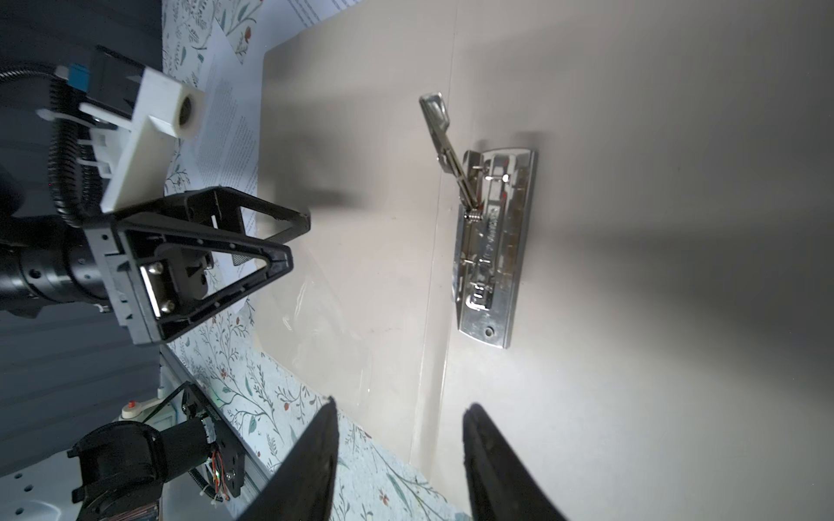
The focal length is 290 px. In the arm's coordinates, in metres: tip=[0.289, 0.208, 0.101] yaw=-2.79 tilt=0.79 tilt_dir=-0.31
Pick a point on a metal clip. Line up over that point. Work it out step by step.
Metal clip: at (493, 174)
Where the gripper would land: (497, 348)
Gap right in the picture: about -0.001 m
Gap up in the picture: about 0.091 m
Picture right, in the arm's axes = (cos(yaw), sin(yaw)) = (cos(-2.79), sin(-2.79)) = (-0.939, -0.344)
Picture up, in the arm's axes = (-sin(yaw), cos(yaw)) = (0.344, -0.939)
Move = gap right * picture right + gap up * picture up = -0.001 * (-0.939, -0.344) + 0.091 * (0.344, -0.939) = (0.032, -0.085) m
Goal = tip + move = (0.289, 0.208) + (0.032, -0.085) = (0.321, 0.123) m
Length of the move = sqrt(0.032^2 + (-0.085)^2) = 0.091 m
Lined up to begin with (within 0.02 m)? 0.091 >= 0.02, so no
